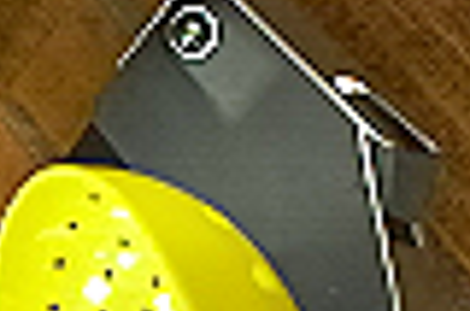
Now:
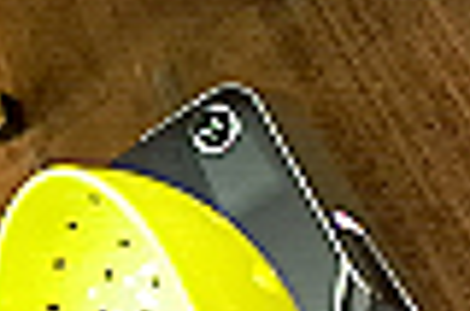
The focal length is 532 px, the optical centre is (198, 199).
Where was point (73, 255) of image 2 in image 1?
moved
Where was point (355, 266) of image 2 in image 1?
[372, 126]
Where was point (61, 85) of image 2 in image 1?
[1, 25]
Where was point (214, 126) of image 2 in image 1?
[192, 30]
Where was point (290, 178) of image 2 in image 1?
[285, 56]
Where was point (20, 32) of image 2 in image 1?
out of view
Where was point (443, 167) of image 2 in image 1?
out of view
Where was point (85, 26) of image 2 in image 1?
out of view
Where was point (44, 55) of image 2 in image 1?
out of view
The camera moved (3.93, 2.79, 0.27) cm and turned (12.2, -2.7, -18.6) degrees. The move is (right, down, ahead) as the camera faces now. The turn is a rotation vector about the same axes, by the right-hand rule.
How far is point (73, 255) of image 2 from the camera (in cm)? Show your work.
Match in image 1: it moved, so can't triangulate
Estimated depth ~ 19.5 cm
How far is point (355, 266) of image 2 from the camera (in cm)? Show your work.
Match in image 1: (372, 126)
Lens distortion: small
Without the rotation = (372, 126) rotated by (-12.2, 2.7, 18.6) degrees = (397, 302)
Disparity in x = 397 - 355 = 42 px
Pixels from centre = 397 - 198 = 199 px
Depth = (focal length * move right - pixels from centre * move ahead) / disparity = (532 * 3.93 - 199 * 0.27) / 42 = (2090.76 - 53.73) / 42 = 2037.03 / 42 = 48.5 cm
